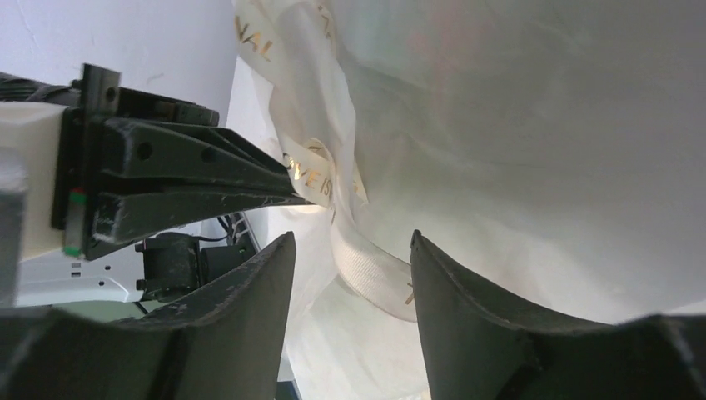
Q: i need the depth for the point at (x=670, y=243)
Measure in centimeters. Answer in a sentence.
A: The point at (x=670, y=243) has a depth from the camera of 13.6 cm.
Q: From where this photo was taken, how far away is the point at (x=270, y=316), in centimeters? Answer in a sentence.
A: The z-distance from the camera to the point at (x=270, y=316) is 10.7 cm.
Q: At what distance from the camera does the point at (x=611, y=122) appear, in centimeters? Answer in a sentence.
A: The z-distance from the camera to the point at (x=611, y=122) is 15.2 cm.
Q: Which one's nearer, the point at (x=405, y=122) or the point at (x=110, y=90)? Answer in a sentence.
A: Looking at the point at (x=405, y=122) and the point at (x=110, y=90), what sits nearer the lens is the point at (x=110, y=90).
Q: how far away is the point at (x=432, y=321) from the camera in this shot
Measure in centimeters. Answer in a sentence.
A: Along the camera's viewing axis, the point at (x=432, y=321) is 11.0 cm out.
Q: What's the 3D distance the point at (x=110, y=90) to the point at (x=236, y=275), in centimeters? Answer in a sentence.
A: In the real scene, the point at (x=110, y=90) and the point at (x=236, y=275) are separated by 10.7 cm, point to point.
